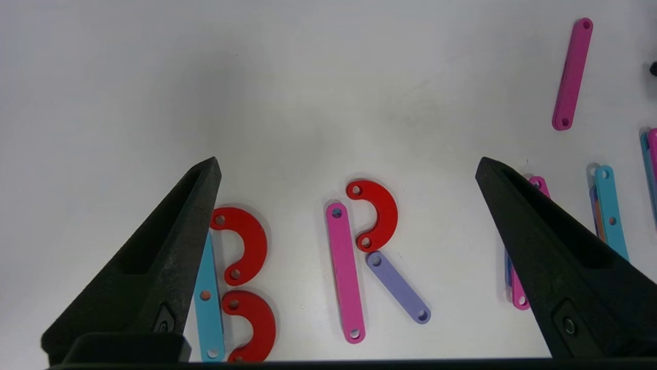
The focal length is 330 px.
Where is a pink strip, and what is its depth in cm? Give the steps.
Position in the image: (341, 240)
Edges: (336, 202), (355, 343)
Size in the image = sqrt((355 - 336)^2 + (343 - 202)^2) = 142 px
Real size: about 13.3 cm
Depth = focal length * real size / size in the image = 330 * 13.3 / 142 = 30.9 cm
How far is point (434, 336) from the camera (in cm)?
32.5
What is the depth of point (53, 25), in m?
0.293
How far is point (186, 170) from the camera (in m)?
0.300
